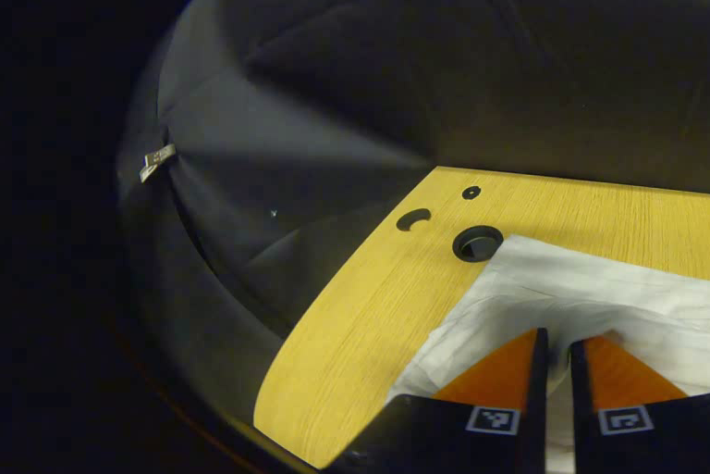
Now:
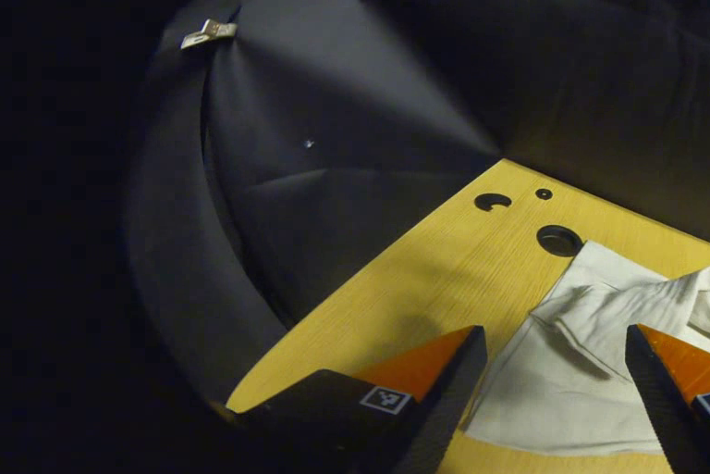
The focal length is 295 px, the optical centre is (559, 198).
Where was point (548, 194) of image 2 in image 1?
[476, 192]
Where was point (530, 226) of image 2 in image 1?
[448, 235]
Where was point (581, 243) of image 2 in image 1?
[502, 240]
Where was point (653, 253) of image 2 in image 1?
[599, 228]
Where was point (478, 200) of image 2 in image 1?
[401, 221]
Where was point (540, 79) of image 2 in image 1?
[397, 85]
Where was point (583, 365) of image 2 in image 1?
hidden
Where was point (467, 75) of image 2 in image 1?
[351, 108]
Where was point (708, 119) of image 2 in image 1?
[570, 48]
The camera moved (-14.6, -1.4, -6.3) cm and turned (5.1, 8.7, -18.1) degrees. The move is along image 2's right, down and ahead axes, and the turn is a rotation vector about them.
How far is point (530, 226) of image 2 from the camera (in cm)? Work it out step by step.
In image 1: (448, 235)
Lens distortion: too large to triangulate
Depth ~ 34.6 cm
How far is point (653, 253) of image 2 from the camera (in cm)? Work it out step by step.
In image 1: (599, 228)
Lens distortion: too large to triangulate
Depth ~ 36.9 cm
